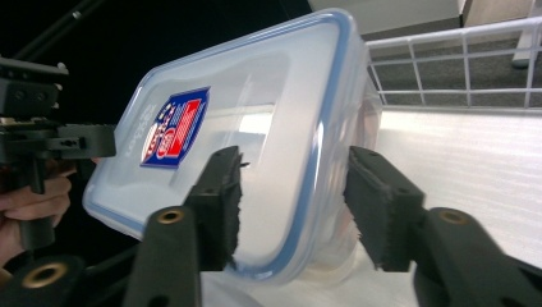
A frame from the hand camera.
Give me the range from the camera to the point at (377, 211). 77 millimeters
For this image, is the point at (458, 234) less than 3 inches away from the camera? yes
